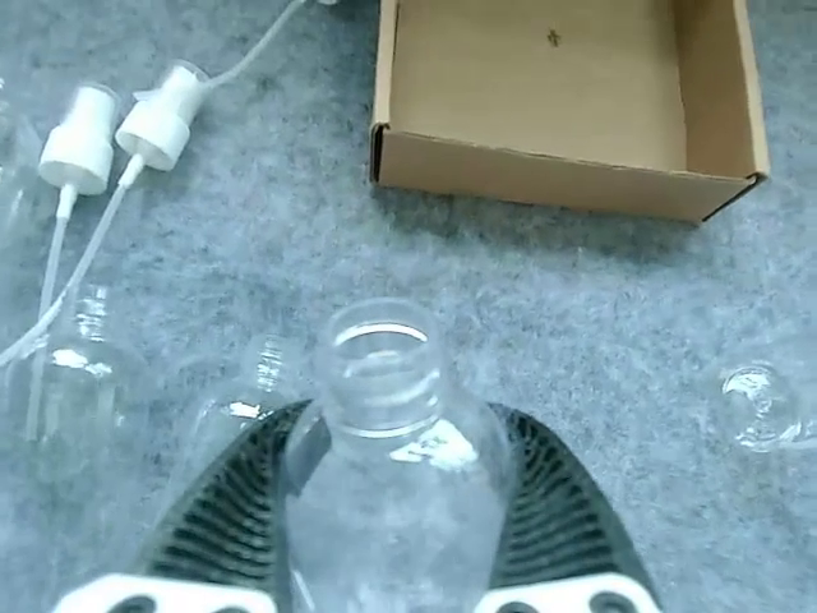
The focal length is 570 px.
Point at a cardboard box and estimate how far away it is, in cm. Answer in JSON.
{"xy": [536, 179], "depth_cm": 23.2}
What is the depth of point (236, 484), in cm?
9.8
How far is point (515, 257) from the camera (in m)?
0.246
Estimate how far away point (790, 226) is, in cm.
27.1
